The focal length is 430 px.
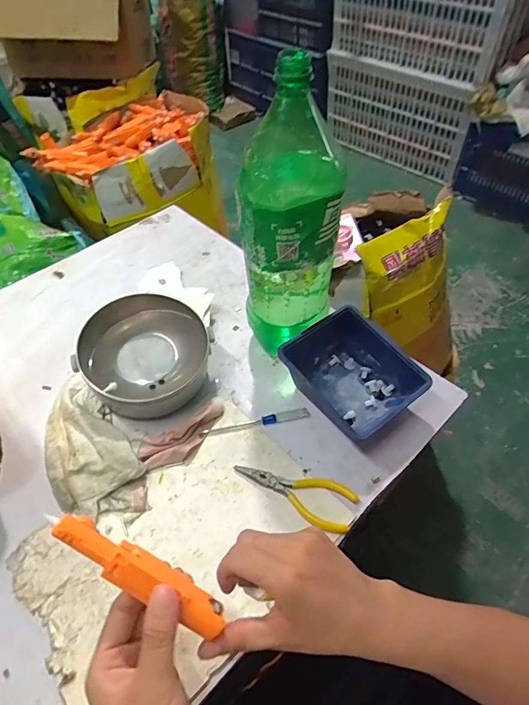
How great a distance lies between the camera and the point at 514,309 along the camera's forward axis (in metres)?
1.422

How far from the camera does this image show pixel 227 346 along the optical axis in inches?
22.68

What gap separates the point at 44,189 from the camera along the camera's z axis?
41.77 inches

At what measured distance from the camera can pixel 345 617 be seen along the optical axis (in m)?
0.285

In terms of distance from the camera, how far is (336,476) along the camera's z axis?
0.455m

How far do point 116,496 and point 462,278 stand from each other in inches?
55.41

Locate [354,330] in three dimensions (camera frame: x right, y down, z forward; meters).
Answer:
(0.111, -0.028, 0.532)

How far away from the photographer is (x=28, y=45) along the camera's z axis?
3.034 ft

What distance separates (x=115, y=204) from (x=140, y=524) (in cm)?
66.9

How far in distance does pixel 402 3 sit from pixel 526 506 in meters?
1.654

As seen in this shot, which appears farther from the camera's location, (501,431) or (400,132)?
(400,132)

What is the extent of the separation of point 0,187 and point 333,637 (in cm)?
102.8

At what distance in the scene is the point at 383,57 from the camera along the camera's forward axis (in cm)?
163.3

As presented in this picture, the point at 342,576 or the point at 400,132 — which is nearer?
the point at 342,576

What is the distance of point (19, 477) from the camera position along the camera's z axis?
1.510 feet

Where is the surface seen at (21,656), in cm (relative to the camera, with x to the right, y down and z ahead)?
(-20.2, 25.2, 35.7)

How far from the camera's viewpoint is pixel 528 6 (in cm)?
127.3

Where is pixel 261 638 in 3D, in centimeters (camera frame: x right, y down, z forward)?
(-0.2, 18.7, 28.0)

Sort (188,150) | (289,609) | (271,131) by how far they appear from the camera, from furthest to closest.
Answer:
(188,150)
(271,131)
(289,609)

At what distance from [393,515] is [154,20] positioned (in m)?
2.265

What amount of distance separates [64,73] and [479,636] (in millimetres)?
1218

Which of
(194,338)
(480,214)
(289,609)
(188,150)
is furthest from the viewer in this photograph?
(480,214)

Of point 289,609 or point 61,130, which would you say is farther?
point 61,130
